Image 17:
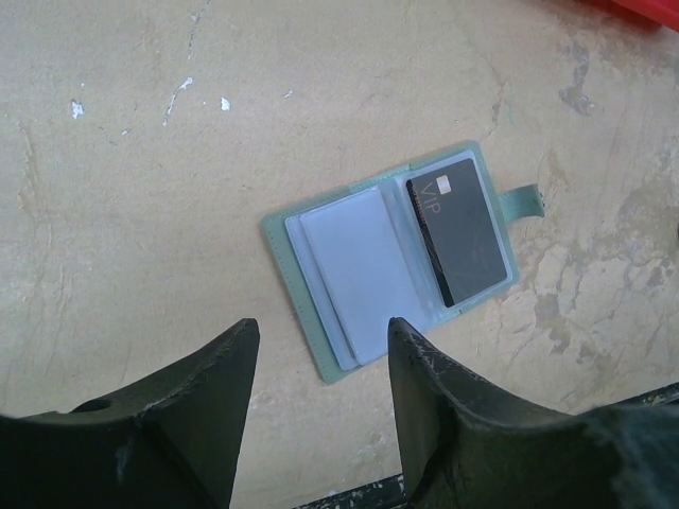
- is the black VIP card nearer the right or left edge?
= right
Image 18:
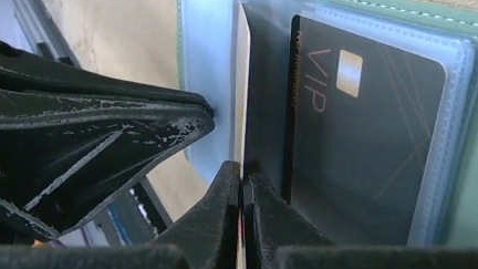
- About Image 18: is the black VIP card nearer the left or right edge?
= right
